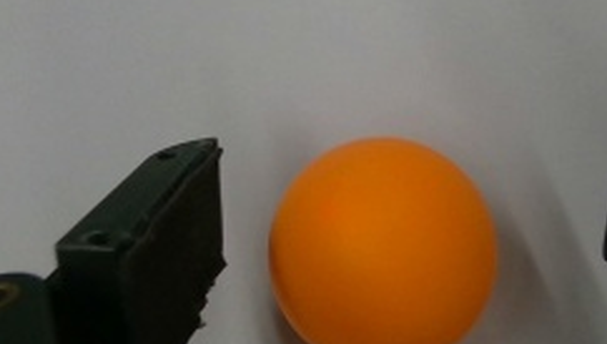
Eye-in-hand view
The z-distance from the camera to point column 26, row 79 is 5.8 in.
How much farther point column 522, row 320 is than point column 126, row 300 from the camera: 1.8 in.
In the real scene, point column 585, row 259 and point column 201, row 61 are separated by 4.0 in, point to point.
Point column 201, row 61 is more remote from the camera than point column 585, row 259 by 1.1 in.
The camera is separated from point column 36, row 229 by 5.4 in.
